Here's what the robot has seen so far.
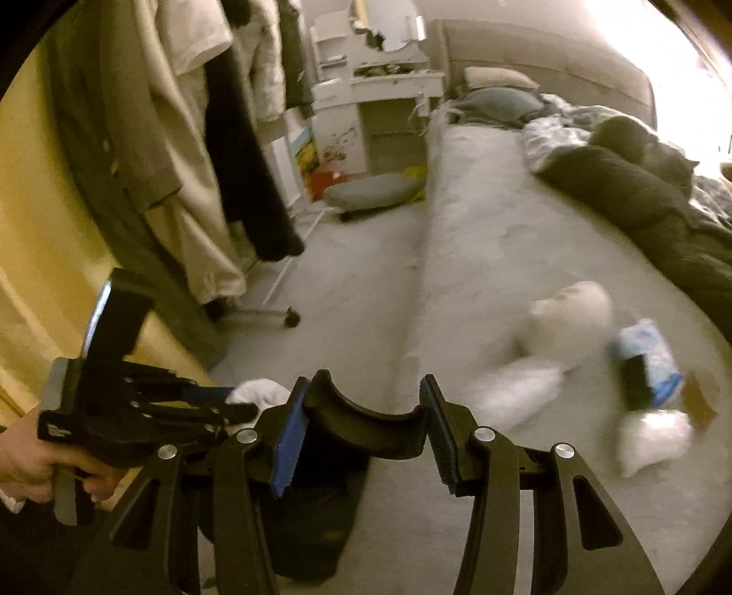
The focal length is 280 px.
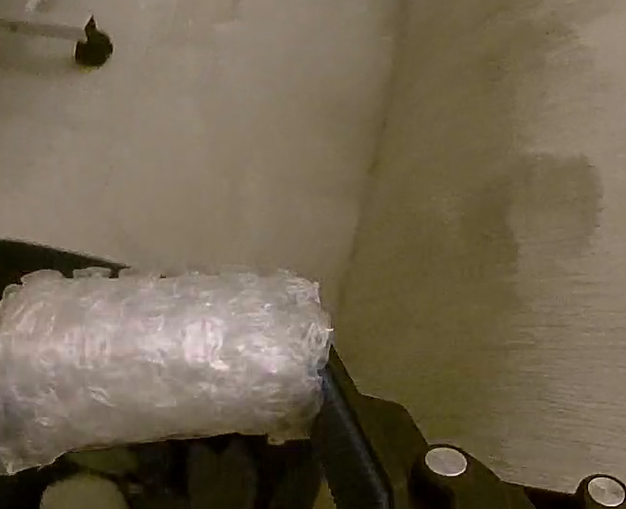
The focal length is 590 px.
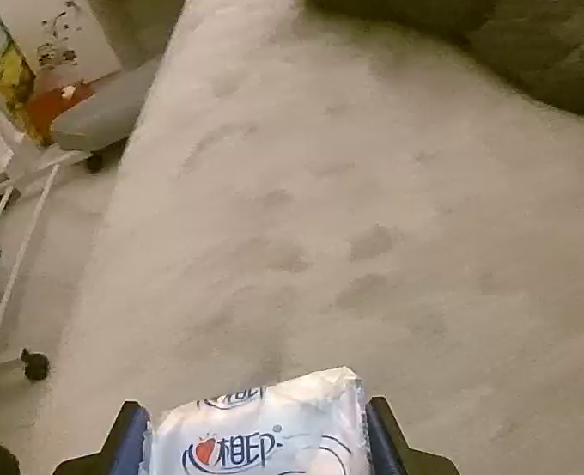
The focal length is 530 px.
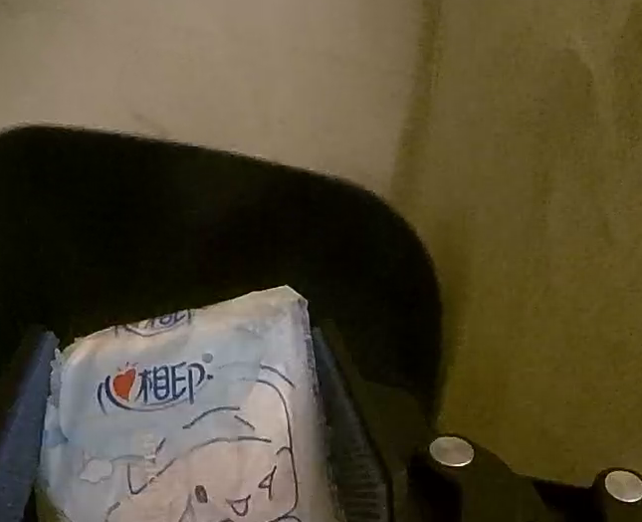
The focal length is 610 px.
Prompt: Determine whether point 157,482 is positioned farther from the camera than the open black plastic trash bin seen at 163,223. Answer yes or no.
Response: No.

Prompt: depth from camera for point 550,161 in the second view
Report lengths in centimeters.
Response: 15.9 cm.

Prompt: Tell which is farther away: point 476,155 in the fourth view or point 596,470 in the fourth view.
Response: Point 476,155 in the fourth view.

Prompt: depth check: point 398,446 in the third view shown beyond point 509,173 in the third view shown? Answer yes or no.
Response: No.

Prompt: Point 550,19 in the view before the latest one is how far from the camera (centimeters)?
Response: 26.8 cm.

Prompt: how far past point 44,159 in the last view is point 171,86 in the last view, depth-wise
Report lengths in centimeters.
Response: 33.0 cm.

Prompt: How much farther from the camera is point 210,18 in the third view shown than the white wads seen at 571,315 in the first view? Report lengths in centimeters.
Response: 45.1 cm.

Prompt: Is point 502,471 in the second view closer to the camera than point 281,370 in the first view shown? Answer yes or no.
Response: Yes.

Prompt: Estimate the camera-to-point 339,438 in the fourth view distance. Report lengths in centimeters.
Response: 9.9 cm.

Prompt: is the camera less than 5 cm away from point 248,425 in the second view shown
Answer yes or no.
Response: No.

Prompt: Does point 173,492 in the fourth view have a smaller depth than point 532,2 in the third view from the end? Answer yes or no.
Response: Yes.

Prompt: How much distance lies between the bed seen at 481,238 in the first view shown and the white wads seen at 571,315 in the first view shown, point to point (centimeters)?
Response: 19.0 cm.

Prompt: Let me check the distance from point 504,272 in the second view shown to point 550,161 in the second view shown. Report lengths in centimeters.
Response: 3.5 cm.

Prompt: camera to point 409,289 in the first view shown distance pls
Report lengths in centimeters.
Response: 88.8 cm.

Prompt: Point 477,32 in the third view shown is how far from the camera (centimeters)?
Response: 31.3 cm.

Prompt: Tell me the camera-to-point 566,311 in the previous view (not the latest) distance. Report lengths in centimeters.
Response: 18.5 cm.

